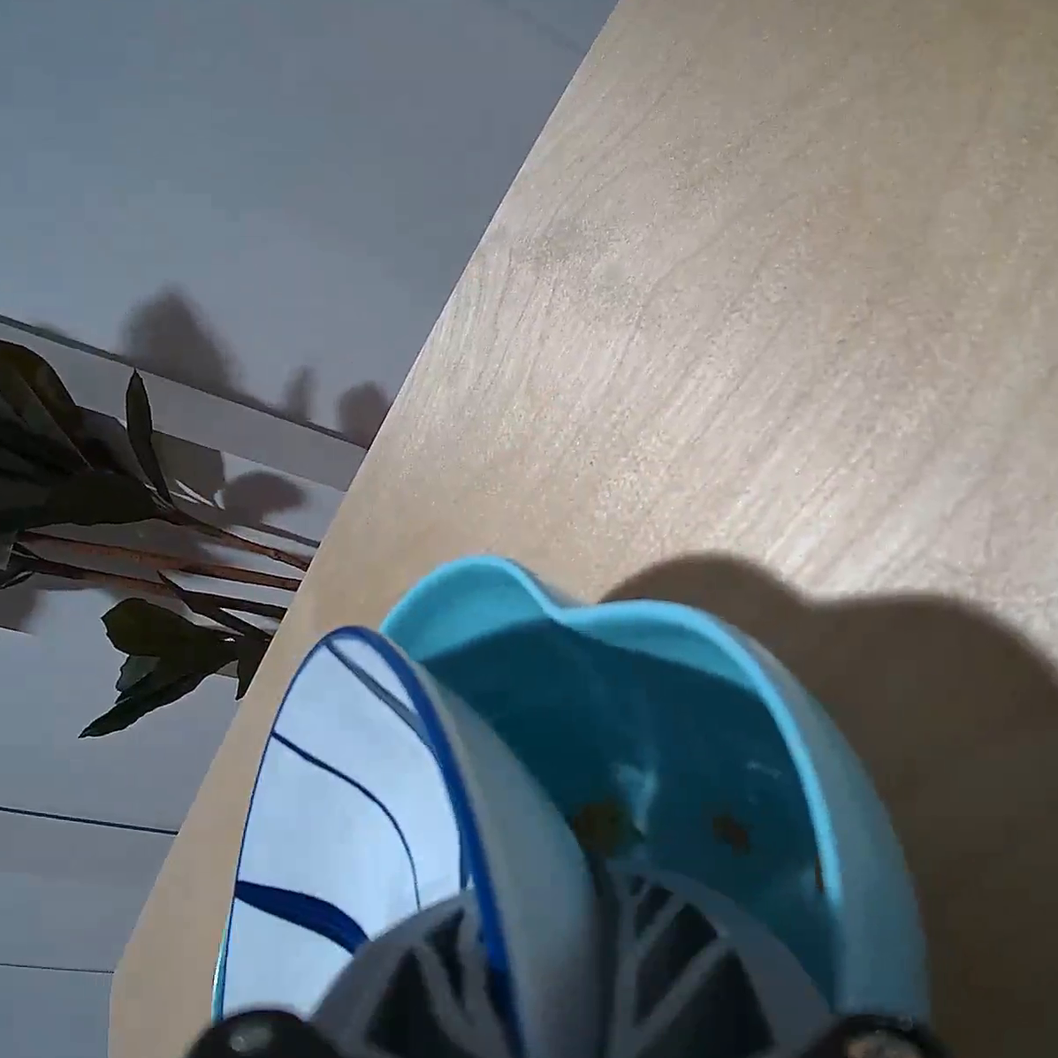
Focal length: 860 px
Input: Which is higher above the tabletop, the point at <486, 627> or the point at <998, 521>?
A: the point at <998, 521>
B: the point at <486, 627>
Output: B: the point at <486, 627>
